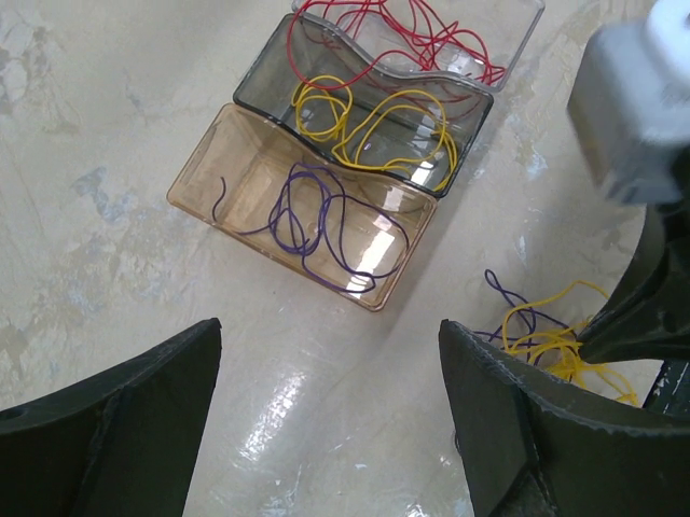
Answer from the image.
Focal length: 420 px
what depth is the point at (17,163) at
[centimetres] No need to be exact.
37 cm
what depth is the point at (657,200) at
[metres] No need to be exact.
0.10 m
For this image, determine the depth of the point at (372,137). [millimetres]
342 mm
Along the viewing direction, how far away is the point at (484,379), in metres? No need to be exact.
0.10 m
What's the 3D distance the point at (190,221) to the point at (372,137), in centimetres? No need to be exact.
16 cm
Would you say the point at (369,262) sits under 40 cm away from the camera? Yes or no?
Yes
